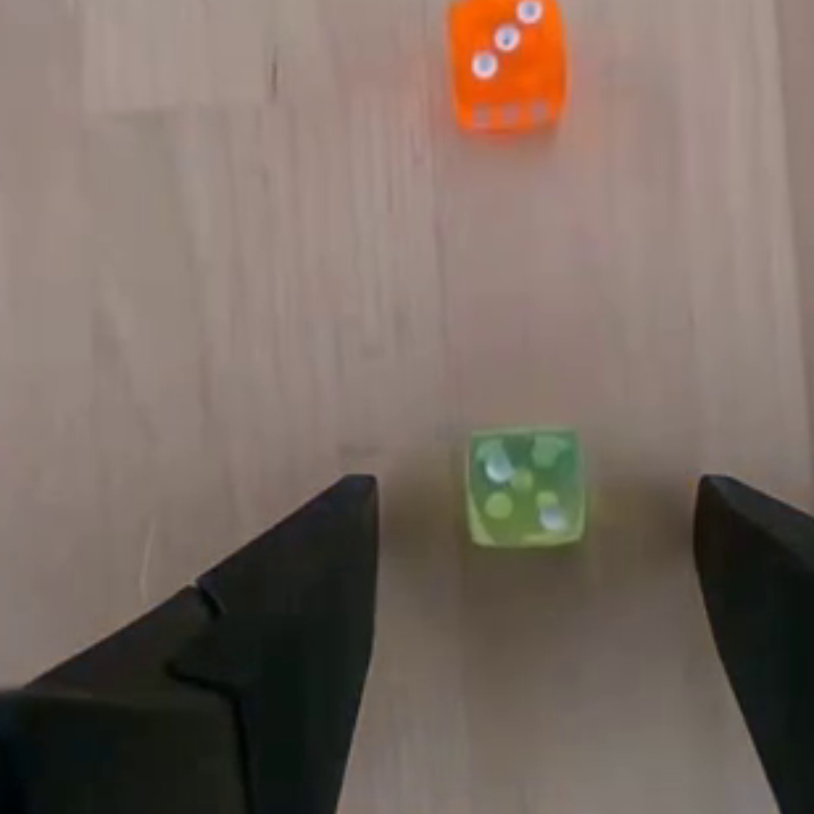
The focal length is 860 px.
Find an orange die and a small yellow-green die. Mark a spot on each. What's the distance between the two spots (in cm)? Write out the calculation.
Orange die: pixel (504, 17), depth ≈ 10.1 cm
Small yellow-green die: pixel (528, 499), depth ≈ 10.6 cm
Difference in the image plane ≈ 5.8 cm
Depth difference = 10.6 − 10.1 = 0.5 cm
Straight-line distance = √(difference in the image plane² + depth difference²) = √(5.8² + 0.5²) = 5.8 cm
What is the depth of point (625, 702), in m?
0.112
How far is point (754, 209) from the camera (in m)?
0.113
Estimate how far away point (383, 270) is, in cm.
11.4
